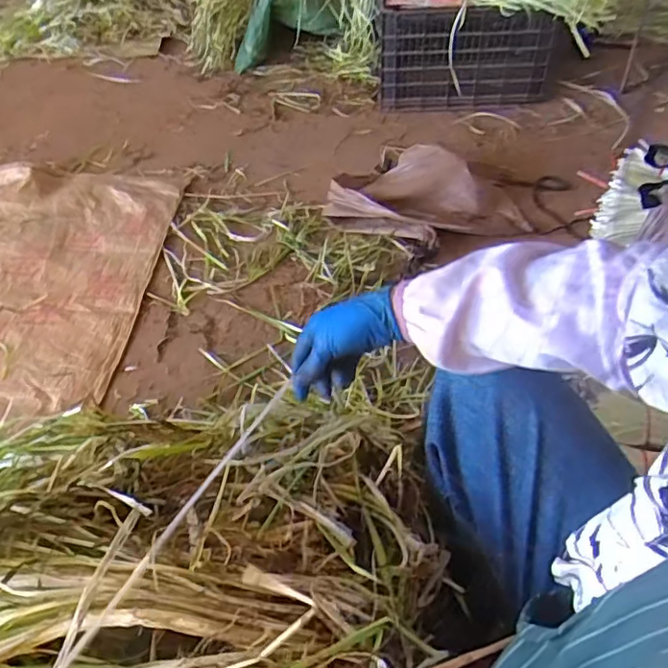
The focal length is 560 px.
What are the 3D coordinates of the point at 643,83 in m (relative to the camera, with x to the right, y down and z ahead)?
(0.911, -0.736, 1.638)

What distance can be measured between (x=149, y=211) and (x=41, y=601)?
3.631 feet

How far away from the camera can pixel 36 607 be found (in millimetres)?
394

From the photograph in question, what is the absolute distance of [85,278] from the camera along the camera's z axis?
1.229 metres

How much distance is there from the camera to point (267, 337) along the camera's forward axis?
1.102m

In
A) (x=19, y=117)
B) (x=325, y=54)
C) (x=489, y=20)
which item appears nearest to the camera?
(x=489, y=20)

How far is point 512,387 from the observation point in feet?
1.658

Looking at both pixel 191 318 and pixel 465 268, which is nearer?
pixel 465 268

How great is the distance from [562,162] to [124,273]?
1.102m

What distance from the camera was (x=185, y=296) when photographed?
3.893 ft

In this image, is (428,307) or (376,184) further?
(376,184)

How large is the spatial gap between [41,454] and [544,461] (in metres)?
0.490

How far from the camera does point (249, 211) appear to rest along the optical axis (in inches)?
53.87

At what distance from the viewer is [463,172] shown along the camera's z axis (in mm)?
1330

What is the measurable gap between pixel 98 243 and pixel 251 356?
521 millimetres

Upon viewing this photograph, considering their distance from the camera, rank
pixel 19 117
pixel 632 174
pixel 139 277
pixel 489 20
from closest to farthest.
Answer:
pixel 632 174 → pixel 139 277 → pixel 489 20 → pixel 19 117

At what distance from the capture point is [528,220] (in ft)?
4.158

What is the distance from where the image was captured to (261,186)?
4.721 feet

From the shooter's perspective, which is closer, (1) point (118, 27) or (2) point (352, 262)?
(2) point (352, 262)

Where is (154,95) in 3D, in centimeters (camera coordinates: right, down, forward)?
(-56.8, -75.3, 175.8)

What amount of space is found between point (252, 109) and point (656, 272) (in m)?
1.564

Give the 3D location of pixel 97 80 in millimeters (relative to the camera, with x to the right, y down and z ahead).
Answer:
(-776, -833, 1827)

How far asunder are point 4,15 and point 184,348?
1850 mm
